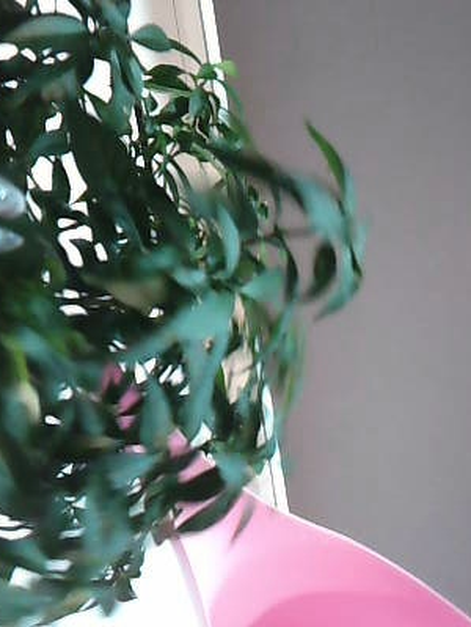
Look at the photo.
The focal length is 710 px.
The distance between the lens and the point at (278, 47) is 69.7 centimetres.
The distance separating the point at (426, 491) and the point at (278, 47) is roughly 47.9 centimetres.
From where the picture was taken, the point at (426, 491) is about 74.8 centimetres away.
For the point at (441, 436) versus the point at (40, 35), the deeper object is the point at (441, 436).
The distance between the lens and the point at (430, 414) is 71.9 centimetres.
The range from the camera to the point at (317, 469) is 81.4 centimetres.
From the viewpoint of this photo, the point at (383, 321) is 71.7 centimetres away.
